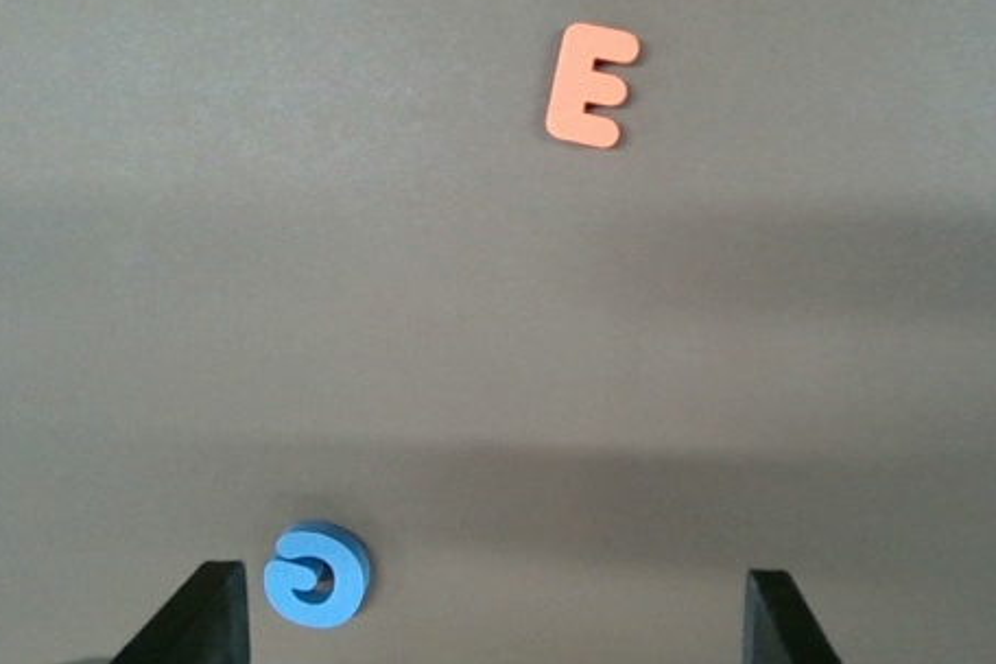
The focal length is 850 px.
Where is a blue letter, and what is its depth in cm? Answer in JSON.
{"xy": [315, 573], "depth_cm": 26.0}
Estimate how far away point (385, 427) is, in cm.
25.8
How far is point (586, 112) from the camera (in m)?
0.239
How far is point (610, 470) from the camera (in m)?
0.255
